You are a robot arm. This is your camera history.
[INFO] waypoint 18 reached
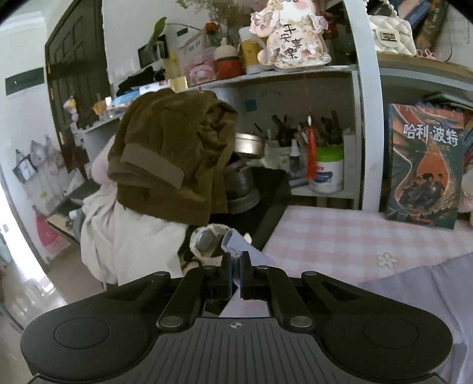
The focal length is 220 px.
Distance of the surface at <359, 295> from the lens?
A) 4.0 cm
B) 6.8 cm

B

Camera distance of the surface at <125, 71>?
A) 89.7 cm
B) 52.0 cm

A

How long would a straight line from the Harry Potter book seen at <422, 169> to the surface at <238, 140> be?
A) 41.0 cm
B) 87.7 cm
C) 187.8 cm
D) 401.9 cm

A

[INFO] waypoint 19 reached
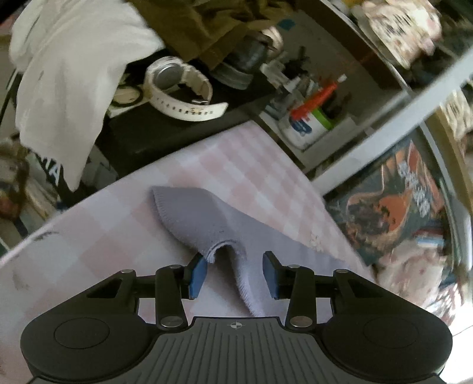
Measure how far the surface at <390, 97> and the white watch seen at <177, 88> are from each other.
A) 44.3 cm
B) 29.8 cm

A

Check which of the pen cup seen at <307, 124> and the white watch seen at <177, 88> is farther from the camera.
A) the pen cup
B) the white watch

A

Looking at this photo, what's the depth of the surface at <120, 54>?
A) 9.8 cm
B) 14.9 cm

B

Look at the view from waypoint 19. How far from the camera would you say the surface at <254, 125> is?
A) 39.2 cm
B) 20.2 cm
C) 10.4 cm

A

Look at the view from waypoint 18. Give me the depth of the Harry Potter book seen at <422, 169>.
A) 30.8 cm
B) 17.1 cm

A

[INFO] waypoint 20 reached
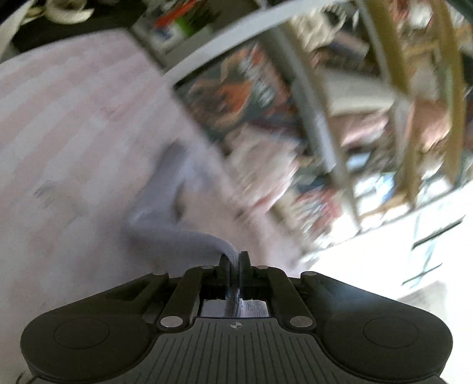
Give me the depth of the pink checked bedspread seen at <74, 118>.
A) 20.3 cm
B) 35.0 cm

A

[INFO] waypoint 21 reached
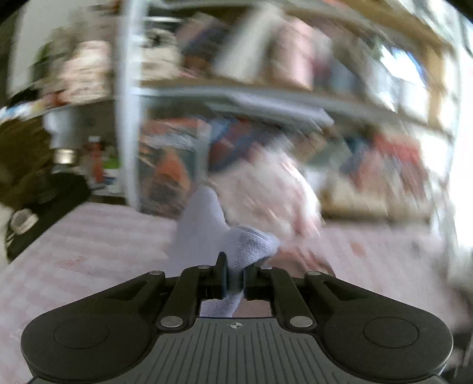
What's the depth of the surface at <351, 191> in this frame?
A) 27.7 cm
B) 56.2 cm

B

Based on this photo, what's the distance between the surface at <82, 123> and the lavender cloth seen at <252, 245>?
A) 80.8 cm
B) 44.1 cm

A

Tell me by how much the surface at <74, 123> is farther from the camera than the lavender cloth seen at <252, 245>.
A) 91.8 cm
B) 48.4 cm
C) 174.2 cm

B

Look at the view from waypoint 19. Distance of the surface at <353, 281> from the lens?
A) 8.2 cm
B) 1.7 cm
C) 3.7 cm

A

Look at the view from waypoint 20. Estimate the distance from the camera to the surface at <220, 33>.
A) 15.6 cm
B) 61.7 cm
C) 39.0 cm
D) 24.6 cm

C

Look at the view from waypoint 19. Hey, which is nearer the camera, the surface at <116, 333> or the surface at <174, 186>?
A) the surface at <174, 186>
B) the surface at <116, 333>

B

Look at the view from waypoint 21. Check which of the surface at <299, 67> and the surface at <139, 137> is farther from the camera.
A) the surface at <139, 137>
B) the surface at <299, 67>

A

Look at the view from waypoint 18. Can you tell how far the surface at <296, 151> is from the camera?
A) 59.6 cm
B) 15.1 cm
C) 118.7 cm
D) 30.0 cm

A

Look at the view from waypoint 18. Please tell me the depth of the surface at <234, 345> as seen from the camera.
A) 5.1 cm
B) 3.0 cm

A

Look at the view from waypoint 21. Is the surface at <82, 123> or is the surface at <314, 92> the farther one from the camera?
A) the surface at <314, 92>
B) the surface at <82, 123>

B

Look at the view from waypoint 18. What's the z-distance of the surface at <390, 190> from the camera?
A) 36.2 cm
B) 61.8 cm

A

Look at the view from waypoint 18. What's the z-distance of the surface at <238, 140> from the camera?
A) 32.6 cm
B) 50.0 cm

B

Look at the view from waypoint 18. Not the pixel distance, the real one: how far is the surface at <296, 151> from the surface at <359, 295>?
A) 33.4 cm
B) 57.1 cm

B

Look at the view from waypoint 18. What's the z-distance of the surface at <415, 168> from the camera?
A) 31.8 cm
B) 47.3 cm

A

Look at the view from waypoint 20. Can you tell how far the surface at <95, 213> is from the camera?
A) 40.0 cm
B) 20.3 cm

B

